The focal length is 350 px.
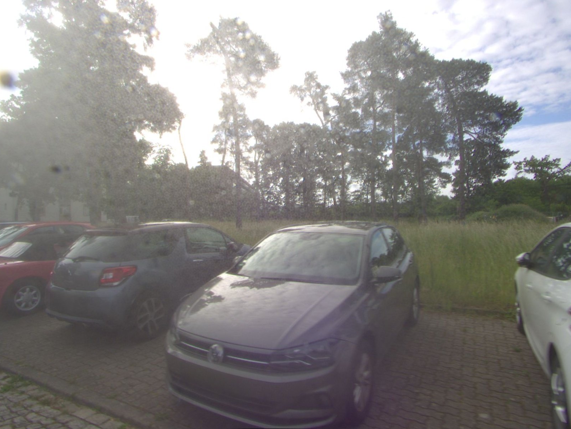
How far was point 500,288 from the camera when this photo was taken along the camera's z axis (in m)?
5.92

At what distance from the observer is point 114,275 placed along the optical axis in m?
4.15

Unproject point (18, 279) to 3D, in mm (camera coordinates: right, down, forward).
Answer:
(-4343, 1007, 5504)

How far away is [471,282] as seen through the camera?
6670 millimetres

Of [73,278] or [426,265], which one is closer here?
[73,278]

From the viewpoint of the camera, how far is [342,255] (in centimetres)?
529

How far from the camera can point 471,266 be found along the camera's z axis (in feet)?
26.0

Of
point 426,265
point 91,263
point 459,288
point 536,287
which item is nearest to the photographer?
point 536,287

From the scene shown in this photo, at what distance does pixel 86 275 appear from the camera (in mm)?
4137

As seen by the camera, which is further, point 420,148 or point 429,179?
point 429,179

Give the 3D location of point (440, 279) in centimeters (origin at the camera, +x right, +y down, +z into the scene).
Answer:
(291, 117, 669)

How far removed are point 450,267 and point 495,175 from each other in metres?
39.4

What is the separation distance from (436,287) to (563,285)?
3.58 metres

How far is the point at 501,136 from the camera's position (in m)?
41.5

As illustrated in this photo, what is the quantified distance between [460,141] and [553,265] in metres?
41.1

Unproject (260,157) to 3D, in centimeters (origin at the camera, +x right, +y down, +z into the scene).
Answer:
(-400, -864, 5531)

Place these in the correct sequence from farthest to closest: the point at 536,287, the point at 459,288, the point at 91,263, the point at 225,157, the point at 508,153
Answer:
the point at 225,157, the point at 508,153, the point at 459,288, the point at 91,263, the point at 536,287

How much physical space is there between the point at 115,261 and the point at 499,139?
151 feet

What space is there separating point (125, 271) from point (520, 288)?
17.3 feet

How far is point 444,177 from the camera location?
4870cm

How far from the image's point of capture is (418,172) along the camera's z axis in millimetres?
48399

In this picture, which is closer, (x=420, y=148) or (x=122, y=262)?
(x=122, y=262)

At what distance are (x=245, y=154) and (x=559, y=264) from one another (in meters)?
59.0
